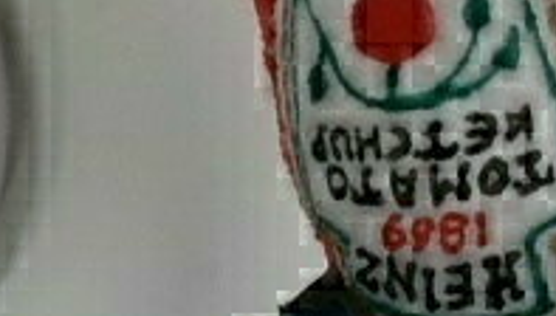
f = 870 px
How far from the camera would you say point (517,275) is in cm?
About 15.2 cm.
depth from camera for point (506,74)
Report lengths in cm.
About 14.5 cm.
At what distance from the camera does point (498,201) appear in cm?
About 14.9 cm.
Compute the depth of point (537,63) in camera coordinates. Report lengths in cm.
About 14.4 cm.
What's the spatial distance between point (554,187) and point (441,213) in cm?
About 2.0 cm.
What's the depth to point (441,213) in cm?
About 15.1 cm.
